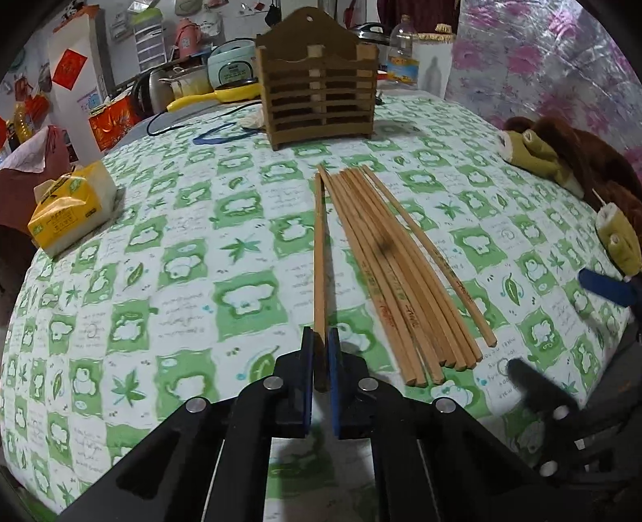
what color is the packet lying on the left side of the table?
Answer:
it's mostly yellow with some white.
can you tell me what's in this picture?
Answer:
a black gripper is reaching over a table with a green and white patterned tablecloth, where a bunch of wooden sticks lies in front of a slatted wooden holder, with household clutter around the edges.
What's the z-distance of the brown slatted wooden utensil holder @ (320, 94) from the camera?
Answer:
0.254 m
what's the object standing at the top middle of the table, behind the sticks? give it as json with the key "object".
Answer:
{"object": "slatted wooden holder"}
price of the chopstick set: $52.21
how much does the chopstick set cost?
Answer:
$52.21
